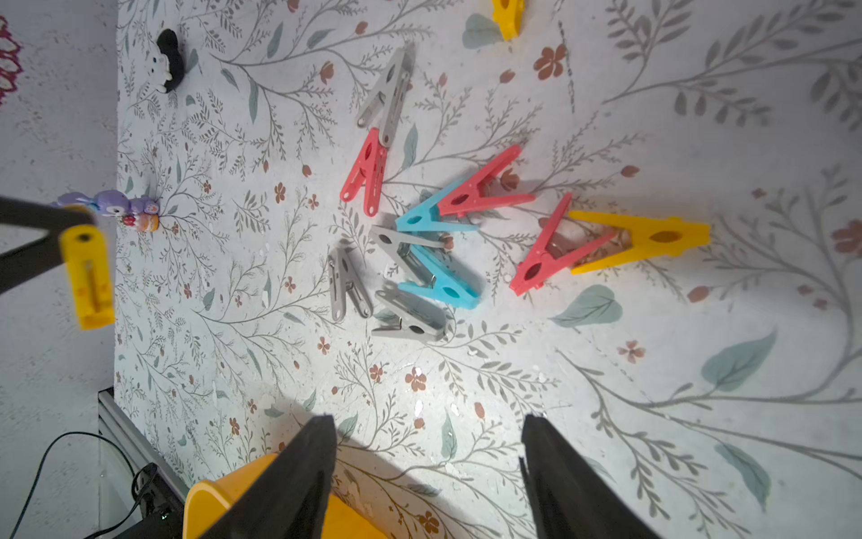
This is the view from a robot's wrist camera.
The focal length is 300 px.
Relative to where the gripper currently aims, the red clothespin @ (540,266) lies 6.0 cm to the right and 1.4 cm up.
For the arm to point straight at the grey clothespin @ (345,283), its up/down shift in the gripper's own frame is 2.8 cm down.
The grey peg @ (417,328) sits 10.9 cm from the gripper's fingertips.
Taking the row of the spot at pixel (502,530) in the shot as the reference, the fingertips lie above it.
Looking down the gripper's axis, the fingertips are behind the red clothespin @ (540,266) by 8.4 cm.
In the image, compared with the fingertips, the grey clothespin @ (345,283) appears higher.
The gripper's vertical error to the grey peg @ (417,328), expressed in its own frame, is 3.9 cm down.
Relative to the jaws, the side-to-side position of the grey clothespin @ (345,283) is 6.4 cm to the left.
